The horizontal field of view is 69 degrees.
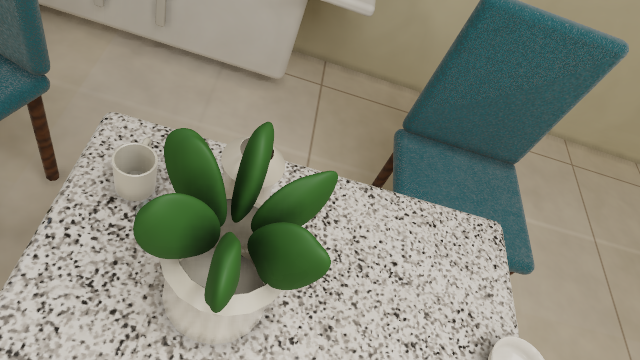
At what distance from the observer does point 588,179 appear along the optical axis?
102.91 inches

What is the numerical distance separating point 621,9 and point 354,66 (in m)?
1.27

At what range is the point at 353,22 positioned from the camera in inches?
91.87

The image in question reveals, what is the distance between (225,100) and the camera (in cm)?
214.3

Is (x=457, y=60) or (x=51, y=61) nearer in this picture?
(x=457, y=60)

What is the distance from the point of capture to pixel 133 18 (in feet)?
6.68

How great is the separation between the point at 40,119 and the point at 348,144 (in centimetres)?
126.5

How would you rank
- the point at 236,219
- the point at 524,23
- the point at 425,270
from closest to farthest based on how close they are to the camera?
the point at 236,219 < the point at 425,270 < the point at 524,23

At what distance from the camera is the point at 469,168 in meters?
1.62

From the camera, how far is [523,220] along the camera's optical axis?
1.55 metres

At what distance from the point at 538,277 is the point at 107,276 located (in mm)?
1878

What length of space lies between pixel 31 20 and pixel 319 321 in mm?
1024

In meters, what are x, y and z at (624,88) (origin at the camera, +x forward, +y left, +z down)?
(2.453, -1.600, -0.481)

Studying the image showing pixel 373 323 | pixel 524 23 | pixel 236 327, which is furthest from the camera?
pixel 524 23

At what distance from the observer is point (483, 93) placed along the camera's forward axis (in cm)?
145.7

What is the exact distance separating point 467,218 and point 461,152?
608mm

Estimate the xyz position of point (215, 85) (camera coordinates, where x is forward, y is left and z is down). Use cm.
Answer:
(218.0, 48.8, -44.1)

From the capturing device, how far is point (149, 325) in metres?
0.75

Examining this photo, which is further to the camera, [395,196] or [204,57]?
[204,57]

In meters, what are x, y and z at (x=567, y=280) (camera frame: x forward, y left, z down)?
(2.120, -1.124, 0.456)

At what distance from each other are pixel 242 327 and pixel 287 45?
1555 millimetres

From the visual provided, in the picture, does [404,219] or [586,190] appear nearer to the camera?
[404,219]

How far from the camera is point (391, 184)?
7.033 ft
